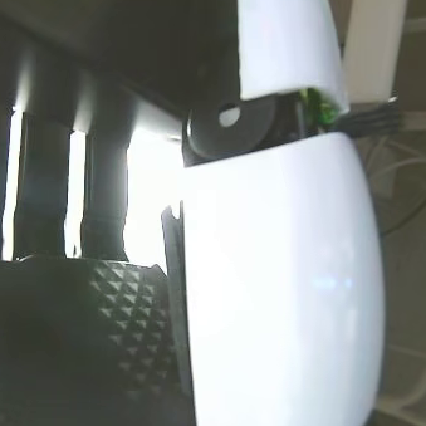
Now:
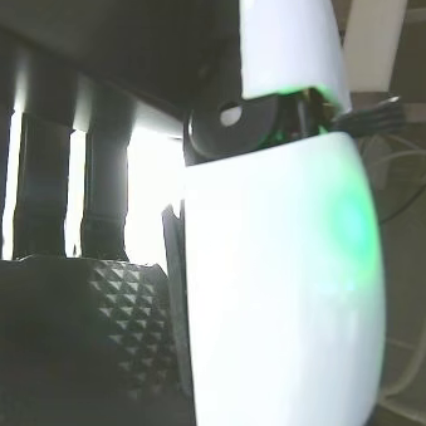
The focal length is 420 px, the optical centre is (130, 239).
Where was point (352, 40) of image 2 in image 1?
[352, 48]
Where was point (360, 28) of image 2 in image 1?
[360, 39]
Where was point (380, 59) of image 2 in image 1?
[381, 69]
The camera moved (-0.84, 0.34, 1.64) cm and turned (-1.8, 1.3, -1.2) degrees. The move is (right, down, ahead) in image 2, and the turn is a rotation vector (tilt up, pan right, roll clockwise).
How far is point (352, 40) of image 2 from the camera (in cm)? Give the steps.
Same point in image 1: (352, 48)
Lens distortion: too large to triangulate
Depth by eye ≈ 158.6 cm
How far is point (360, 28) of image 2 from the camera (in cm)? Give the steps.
Same point in image 1: (360, 39)
Lens distortion: too large to triangulate
Depth by eye ≈ 157.0 cm
